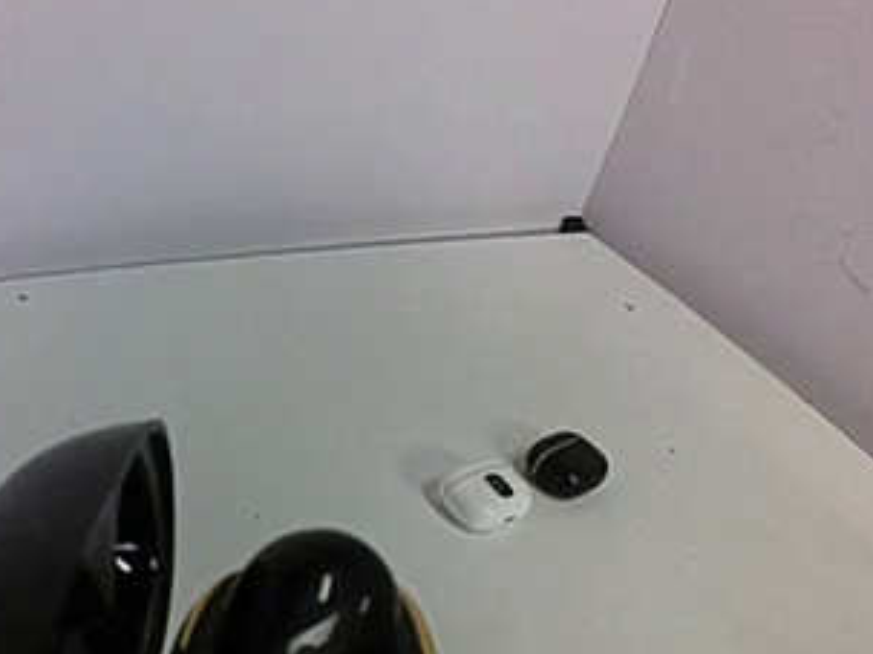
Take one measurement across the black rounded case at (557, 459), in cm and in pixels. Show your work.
Actual size ~ 4.6 cm
Edge pixels: (538, 440), (589, 491)
Size in pixels = sqrt((589 - 538)**2 + (491 - 440)**2) = 72 px
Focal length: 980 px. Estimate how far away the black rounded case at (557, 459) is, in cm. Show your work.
Distance = focal length * actual size / size in pixels = 980 * 4.6 / 72 = 62.6 cm
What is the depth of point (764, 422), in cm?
75.3
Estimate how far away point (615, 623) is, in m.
0.517
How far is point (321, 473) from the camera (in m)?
0.560
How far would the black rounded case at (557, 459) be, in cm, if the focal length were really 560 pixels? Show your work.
Distance = focal length * actual size / size in pixels = 560 * 4.6 / 72 = 35.8 cm
